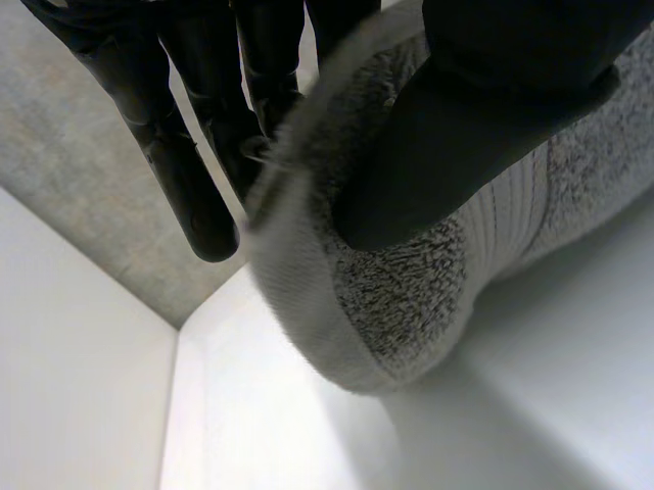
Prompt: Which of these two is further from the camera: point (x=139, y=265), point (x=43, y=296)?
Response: point (x=139, y=265)

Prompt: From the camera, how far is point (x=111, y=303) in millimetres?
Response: roughly 609 mm

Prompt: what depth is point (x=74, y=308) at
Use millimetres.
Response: roughly 530 mm

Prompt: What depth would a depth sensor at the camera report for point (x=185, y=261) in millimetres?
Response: roughly 707 mm

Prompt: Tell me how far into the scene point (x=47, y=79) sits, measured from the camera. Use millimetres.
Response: roughly 580 mm

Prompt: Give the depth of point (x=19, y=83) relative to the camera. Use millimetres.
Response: roughly 572 mm

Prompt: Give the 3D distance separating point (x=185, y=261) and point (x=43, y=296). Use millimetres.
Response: roughly 237 mm

